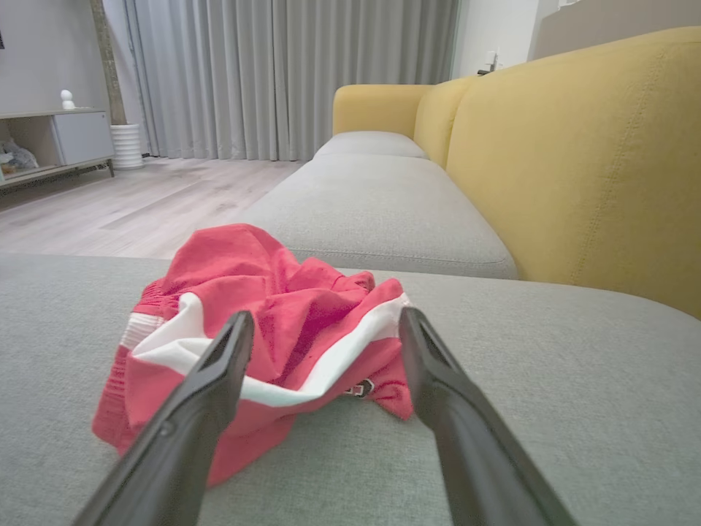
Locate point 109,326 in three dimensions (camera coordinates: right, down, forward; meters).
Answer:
(-0.213, 0.056, 0.298)

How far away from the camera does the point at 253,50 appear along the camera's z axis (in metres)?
3.335

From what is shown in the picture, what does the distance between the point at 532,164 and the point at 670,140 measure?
0.252 m

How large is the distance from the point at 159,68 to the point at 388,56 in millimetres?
2144

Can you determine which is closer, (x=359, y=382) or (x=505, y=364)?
(x=359, y=382)

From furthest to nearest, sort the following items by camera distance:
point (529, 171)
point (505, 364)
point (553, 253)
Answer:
point (529, 171) → point (553, 253) → point (505, 364)

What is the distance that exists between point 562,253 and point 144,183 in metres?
2.757

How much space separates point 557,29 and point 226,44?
290.7 cm

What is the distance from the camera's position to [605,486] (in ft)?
0.669

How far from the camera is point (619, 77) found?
0.543 m

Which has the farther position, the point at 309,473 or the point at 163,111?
the point at 163,111

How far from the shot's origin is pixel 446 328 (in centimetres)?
34.0

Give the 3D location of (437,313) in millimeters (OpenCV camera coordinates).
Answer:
(87, 51, 366)

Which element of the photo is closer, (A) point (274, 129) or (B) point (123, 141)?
(B) point (123, 141)

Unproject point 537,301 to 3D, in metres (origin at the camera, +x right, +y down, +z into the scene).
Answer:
(0.209, 0.044, 0.417)

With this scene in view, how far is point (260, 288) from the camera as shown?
229mm

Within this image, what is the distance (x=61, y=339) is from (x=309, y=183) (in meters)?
0.750

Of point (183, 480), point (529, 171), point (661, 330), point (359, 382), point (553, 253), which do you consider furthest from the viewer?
point (529, 171)

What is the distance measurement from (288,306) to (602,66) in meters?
0.653

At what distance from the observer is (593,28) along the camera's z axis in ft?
3.877

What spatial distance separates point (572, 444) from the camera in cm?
22.8

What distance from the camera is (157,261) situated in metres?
0.456

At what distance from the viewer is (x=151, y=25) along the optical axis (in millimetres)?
3278
